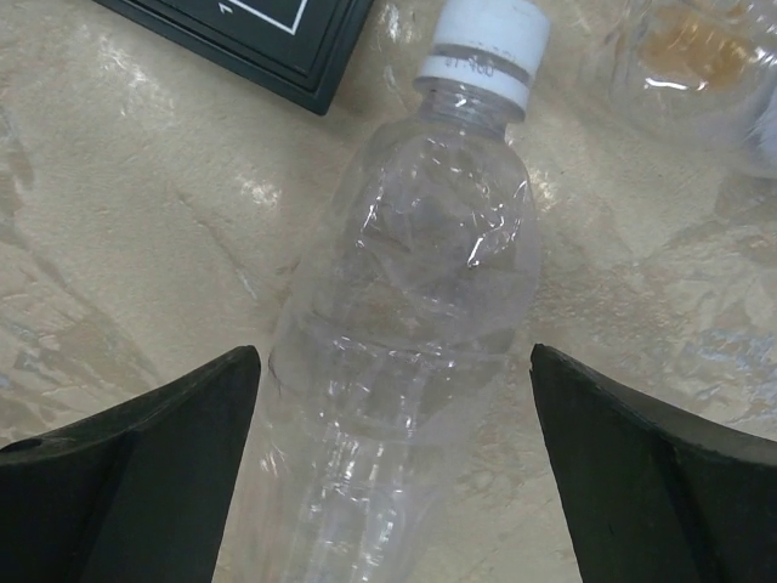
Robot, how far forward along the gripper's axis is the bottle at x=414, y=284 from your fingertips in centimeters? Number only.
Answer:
2.5
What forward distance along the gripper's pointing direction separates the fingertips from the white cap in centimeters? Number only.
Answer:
4.6
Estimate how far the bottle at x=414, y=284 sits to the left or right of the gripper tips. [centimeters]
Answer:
0.7 to the right
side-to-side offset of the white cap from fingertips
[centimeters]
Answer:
2.9 to the right
